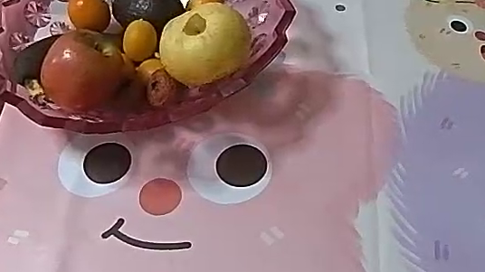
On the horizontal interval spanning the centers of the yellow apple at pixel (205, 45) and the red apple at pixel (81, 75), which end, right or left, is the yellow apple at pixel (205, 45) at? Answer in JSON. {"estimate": "right"}
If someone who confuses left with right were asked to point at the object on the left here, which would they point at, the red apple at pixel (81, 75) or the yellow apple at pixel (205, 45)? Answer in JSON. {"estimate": "the yellow apple"}
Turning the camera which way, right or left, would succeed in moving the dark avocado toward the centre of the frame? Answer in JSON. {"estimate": "left"}
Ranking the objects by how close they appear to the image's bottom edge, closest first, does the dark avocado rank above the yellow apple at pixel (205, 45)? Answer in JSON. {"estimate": "no"}
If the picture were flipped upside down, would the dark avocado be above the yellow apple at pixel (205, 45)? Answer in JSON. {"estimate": "no"}
